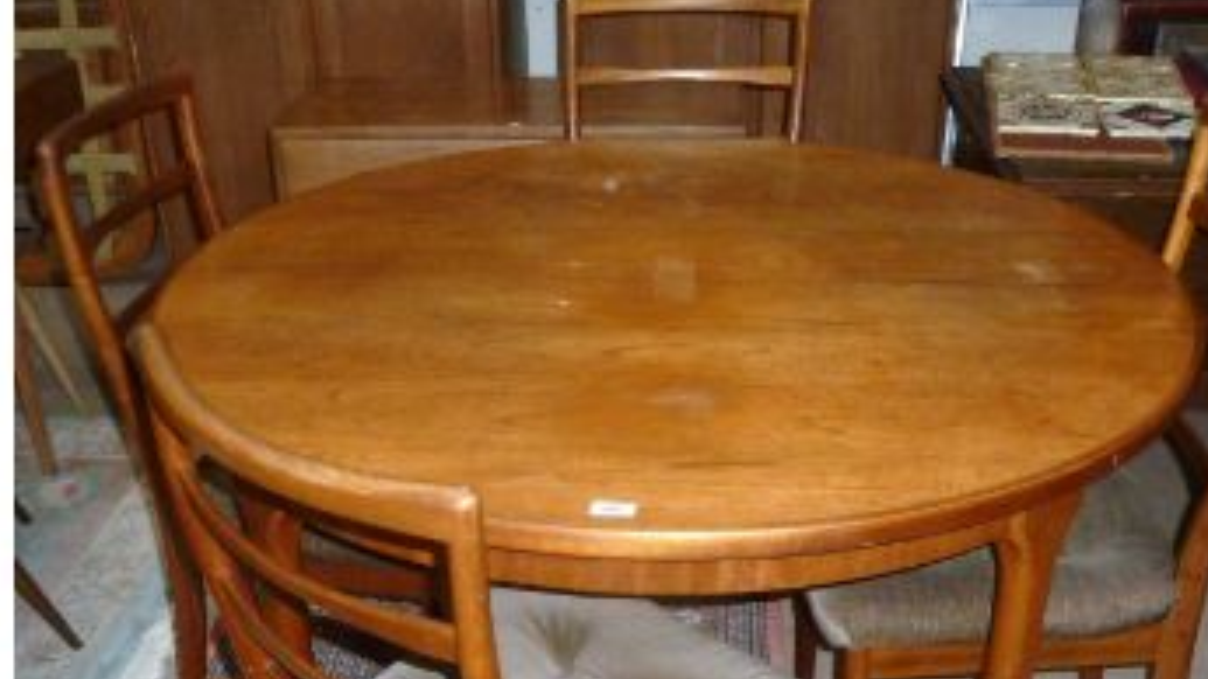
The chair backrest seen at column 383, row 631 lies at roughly one hundred sixty-nine centimetres from the camera.
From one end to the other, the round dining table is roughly one hundred two centimetres.
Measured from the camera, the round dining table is two hundred ten centimetres away.
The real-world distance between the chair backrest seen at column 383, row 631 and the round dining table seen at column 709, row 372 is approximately fifty-six centimetres.
